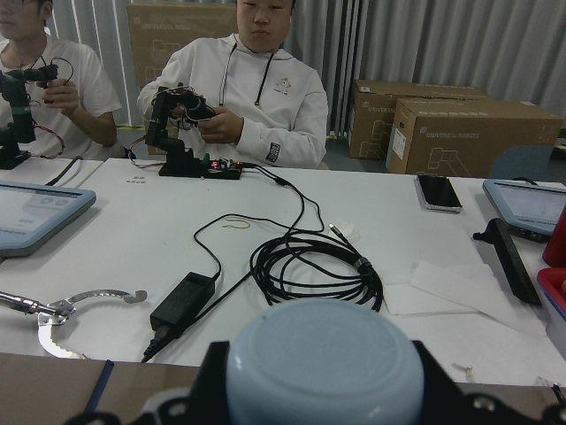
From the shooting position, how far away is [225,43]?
1296 mm

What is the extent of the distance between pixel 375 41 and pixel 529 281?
8.426ft

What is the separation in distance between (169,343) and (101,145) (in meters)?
1.078

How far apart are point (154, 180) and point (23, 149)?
39.8 centimetres

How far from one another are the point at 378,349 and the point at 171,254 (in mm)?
657

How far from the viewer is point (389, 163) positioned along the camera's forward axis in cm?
271.5

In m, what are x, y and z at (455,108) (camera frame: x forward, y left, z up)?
(2.471, -1.010, 0.612)

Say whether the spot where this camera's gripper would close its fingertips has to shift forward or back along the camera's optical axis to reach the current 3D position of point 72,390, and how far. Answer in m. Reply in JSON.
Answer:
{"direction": "forward", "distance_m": 0.252}

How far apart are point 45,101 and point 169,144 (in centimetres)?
45.1

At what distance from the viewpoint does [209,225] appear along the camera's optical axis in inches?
32.08

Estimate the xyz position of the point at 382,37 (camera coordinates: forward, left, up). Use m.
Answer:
(2.857, -0.660, 1.203)

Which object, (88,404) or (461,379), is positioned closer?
(88,404)

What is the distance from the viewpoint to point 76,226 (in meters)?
0.795

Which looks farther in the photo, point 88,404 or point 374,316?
point 88,404

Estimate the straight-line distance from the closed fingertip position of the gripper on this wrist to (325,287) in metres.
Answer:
0.491

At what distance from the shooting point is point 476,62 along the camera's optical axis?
9.714ft

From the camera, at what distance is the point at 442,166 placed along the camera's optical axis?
248.0 cm

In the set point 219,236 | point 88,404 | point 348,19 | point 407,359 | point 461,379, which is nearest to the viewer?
point 407,359

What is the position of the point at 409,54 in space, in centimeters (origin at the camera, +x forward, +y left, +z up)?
(291.7, -87.0, 110.8)

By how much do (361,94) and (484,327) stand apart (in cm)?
229.8

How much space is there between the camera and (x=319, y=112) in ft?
4.399

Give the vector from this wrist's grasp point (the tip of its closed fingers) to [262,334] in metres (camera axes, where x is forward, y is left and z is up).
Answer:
(-0.036, 0.019, 0.022)

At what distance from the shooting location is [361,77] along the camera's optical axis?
9.812 ft

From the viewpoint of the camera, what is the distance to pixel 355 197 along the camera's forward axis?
0.940 metres

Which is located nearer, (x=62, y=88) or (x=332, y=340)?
(x=332, y=340)

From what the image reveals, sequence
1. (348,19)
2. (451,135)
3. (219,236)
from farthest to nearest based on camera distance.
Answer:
(348,19) → (451,135) → (219,236)

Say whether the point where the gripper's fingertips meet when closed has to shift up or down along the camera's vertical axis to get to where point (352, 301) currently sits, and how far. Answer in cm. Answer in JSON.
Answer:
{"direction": "down", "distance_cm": 8.4}
